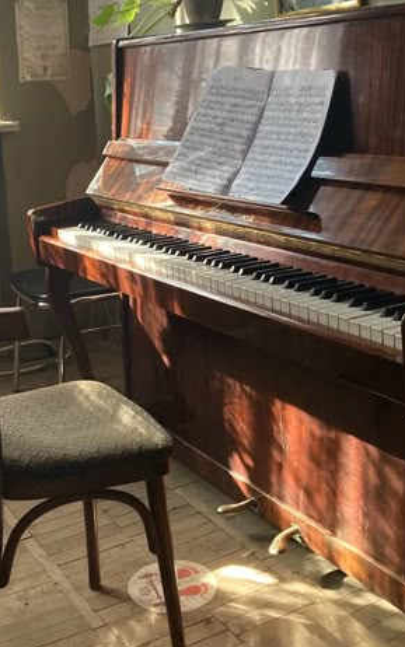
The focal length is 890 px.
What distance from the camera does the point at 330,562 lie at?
2.07 meters

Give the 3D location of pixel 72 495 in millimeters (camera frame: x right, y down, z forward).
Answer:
(-230, 301, 1591)

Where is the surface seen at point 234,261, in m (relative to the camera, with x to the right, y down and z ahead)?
(0.07, -0.13, 1.88)

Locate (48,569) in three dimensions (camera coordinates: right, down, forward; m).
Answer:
(-0.36, 0.57, 2.11)

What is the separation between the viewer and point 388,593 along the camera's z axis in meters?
1.90

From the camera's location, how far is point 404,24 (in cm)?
166

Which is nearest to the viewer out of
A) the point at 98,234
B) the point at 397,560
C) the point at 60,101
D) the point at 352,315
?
the point at 352,315

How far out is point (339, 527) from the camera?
200 centimetres

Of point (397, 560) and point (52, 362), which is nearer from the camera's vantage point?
point (397, 560)

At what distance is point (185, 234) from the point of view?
84.5 inches

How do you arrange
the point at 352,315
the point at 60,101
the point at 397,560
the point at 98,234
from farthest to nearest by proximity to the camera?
the point at 60,101, the point at 98,234, the point at 397,560, the point at 352,315

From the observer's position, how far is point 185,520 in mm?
2310

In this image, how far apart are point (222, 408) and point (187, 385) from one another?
0.57 ft

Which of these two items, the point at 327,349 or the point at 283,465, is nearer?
the point at 327,349

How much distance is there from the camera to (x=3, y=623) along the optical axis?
1.91 metres

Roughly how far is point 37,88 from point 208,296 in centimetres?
209

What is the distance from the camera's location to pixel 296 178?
1832 mm

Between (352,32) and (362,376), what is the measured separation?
0.77m

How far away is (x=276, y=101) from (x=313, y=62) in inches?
4.8

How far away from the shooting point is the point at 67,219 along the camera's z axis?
8.27 ft

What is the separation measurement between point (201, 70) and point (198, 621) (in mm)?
1333

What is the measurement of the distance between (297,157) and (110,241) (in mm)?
587

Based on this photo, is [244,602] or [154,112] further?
[154,112]
